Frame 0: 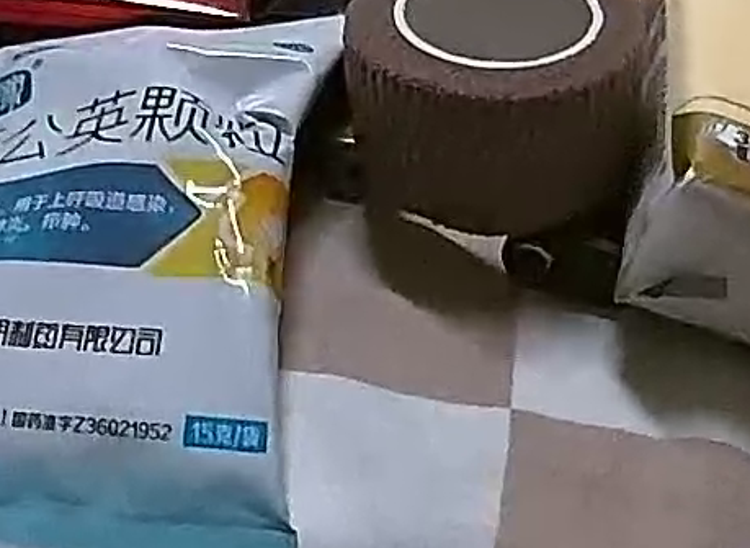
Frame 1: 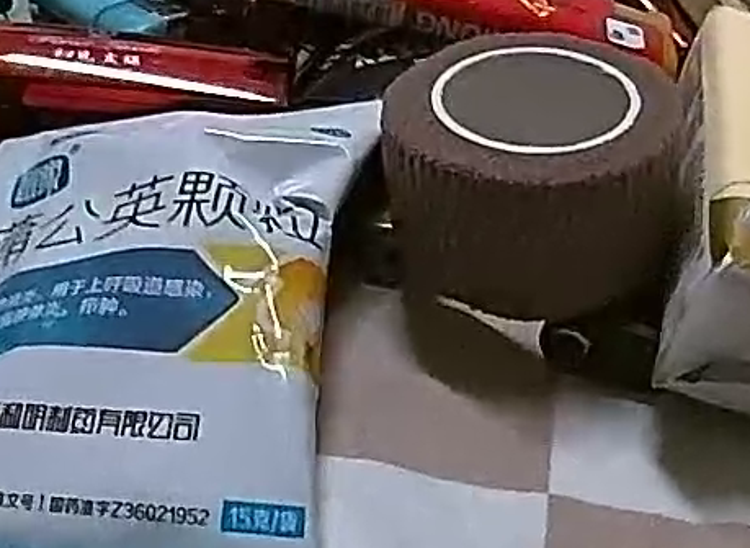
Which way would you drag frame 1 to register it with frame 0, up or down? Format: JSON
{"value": "up"}
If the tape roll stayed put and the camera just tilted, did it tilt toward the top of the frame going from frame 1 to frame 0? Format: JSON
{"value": "no"}
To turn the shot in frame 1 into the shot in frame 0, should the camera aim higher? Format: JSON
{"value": "no"}
